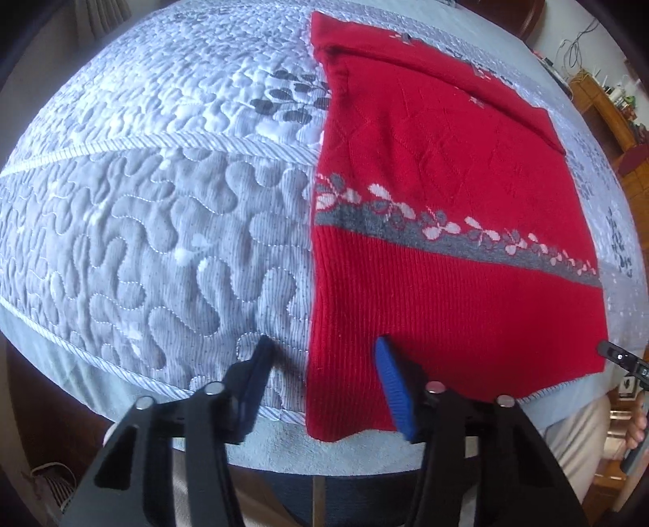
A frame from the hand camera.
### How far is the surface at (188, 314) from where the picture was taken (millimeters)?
129 millimeters.

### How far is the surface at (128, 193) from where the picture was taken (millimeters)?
137 millimeters.

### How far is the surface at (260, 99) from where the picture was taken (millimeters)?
181 millimeters.

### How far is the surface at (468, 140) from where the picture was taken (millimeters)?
202 millimeters.

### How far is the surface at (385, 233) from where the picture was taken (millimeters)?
156 millimeters.

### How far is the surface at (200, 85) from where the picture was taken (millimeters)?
175 millimeters.

